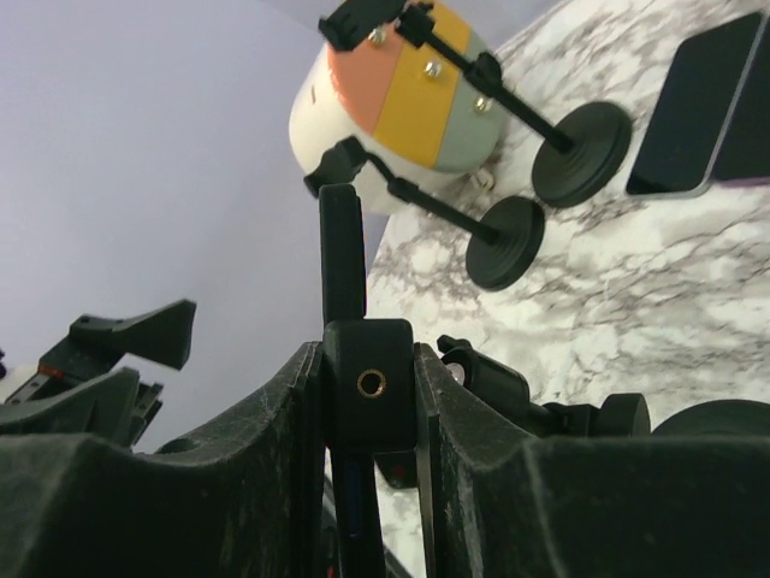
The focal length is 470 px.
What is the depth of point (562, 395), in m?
0.381
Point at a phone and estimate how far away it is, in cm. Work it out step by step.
Location: (710, 65)
Edge pixels: (662, 198), (724, 24)
Apparent size = √((724 − 662)² + (198 − 24)²) = 185 px
True size ≈ 14.6 cm
Distance from the camera = focal length × true size / apparent size = 470 × 14.6 / 185 = 37.1 cm
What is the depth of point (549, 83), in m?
0.573
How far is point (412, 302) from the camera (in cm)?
67.6
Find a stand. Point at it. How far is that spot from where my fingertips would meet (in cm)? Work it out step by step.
Where the fingertips would meet: pixel (370, 354), depth ≈ 14.9 cm
Stand: pixel (507, 240), depth ≈ 49.9 cm
Forward = object depth − fingertip depth = 49.9 − 14.9 = 35.0 cm
Right of the fingertips ≈ 13.1 cm
Down from the fingertips ≈ -7.5 cm
Straight-line distance = √(forward² + right² + down²) = √(35.0² + 13.1² + (-7.5)²) = 38.1 cm
